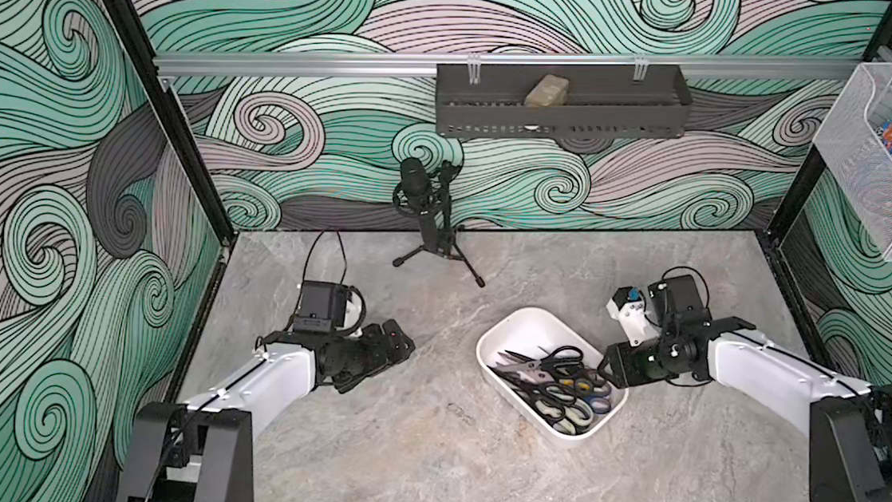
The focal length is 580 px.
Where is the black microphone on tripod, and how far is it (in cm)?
(424, 188), 98.2 cm
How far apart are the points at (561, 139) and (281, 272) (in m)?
0.615
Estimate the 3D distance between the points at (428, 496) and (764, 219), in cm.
92.5
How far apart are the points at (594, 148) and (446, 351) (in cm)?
48.7
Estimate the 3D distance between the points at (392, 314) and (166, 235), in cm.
43.4
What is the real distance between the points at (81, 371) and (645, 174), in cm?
103.2
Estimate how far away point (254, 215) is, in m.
1.251
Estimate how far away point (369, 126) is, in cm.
109.1
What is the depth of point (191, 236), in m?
1.155
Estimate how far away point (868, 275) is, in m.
1.002
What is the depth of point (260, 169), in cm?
116.2
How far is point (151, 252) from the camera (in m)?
1.007
